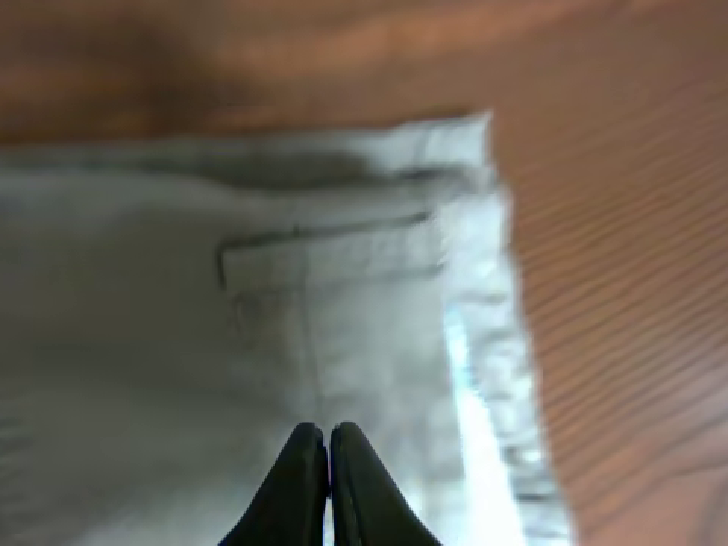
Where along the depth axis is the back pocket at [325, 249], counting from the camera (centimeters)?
13.3
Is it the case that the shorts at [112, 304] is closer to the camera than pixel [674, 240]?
Yes
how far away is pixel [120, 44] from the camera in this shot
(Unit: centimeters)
13.0
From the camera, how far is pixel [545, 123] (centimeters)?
18.0
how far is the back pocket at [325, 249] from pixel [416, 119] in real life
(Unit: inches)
2.3
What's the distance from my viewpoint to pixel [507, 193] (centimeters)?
17.2
